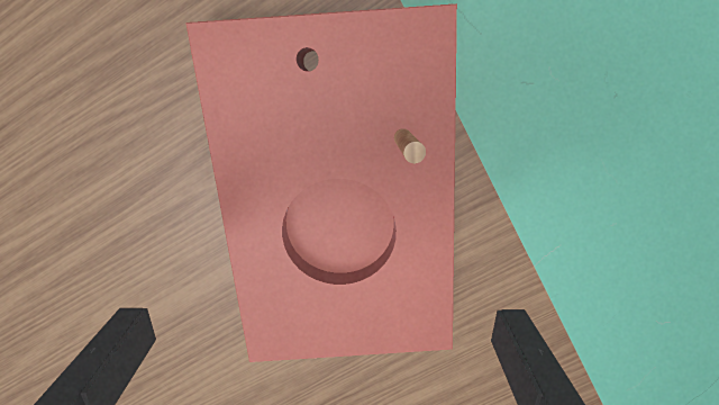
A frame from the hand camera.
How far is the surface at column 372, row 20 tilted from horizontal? 0°
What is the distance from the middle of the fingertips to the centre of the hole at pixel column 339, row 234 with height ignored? 0.3 inches
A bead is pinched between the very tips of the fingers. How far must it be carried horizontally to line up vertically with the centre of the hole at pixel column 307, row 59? 3.2 inches
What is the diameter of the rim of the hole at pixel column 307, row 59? 0.3 inches
